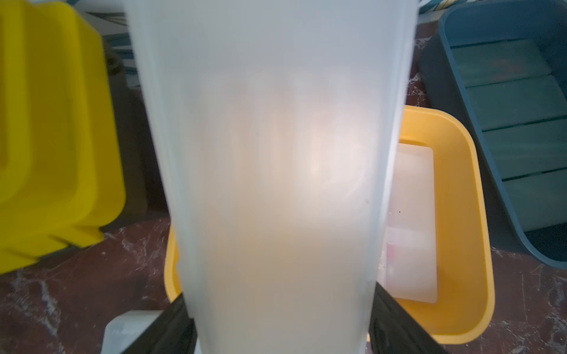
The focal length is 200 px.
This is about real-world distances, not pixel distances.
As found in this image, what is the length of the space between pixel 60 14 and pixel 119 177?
128 mm

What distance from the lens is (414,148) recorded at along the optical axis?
0.941 ft

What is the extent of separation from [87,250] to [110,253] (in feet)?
0.100

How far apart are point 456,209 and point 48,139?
1.285ft

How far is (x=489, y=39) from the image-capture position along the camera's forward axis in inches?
13.28

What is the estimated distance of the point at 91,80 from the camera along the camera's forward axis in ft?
0.510

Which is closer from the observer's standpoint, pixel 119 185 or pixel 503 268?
pixel 119 185

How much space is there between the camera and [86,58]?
6.19 inches

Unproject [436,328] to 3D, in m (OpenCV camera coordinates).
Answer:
(0.167, 0.155, 0.214)

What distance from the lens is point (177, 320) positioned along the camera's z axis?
0.072 m

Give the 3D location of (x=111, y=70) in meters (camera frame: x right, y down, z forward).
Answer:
(-0.156, -0.091, 0.180)

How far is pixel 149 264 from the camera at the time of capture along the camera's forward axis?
0.266m

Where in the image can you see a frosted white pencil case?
[275,153]

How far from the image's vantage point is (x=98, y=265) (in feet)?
0.861

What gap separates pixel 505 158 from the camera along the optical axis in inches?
11.58

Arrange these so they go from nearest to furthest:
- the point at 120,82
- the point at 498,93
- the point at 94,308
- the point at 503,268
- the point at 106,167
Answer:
the point at 106,167
the point at 120,82
the point at 94,308
the point at 503,268
the point at 498,93

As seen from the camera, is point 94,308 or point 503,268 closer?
point 94,308

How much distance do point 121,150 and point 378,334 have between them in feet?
0.697
